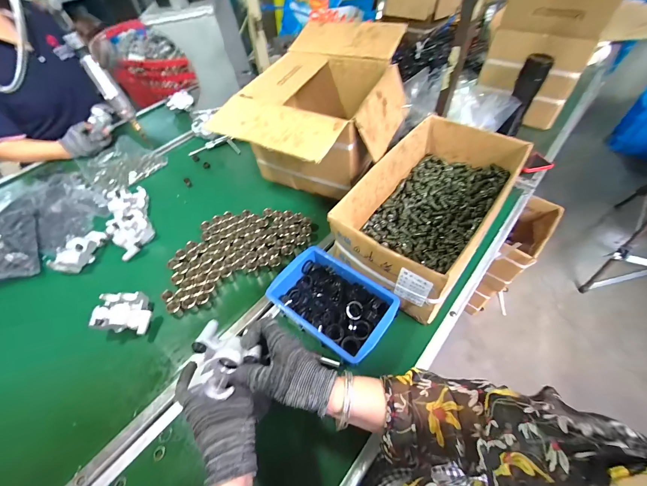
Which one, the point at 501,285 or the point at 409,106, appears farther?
the point at 501,285

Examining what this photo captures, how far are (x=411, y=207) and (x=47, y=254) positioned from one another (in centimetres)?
82.8

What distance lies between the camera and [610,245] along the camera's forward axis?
1.512 m

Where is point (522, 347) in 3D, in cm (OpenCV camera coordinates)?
(88.0, 46.1, 127.0)

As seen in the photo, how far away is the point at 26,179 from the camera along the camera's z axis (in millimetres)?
832

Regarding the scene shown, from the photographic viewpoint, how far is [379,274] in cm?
48.7

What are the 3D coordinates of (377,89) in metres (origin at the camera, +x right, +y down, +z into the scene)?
(0.109, -0.309, 0.580)

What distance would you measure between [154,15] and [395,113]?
0.696 metres

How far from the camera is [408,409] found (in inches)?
12.23

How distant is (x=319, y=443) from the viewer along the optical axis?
420 millimetres

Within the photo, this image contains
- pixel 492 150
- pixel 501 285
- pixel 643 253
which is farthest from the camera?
pixel 643 253

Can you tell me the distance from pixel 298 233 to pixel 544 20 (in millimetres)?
781

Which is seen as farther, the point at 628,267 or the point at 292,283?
the point at 628,267

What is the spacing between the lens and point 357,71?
0.666 meters

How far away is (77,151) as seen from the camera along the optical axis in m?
0.841

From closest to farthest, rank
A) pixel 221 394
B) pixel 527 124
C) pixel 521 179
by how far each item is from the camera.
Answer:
pixel 221 394 < pixel 521 179 < pixel 527 124

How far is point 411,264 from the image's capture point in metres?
0.417

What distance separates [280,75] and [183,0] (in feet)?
1.258

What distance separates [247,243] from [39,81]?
85.0cm

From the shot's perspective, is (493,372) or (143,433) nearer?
(143,433)

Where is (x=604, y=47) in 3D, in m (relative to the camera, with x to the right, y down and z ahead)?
(1.129, -0.785, 1.153)

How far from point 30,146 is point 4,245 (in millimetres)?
456

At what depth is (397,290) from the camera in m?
0.478
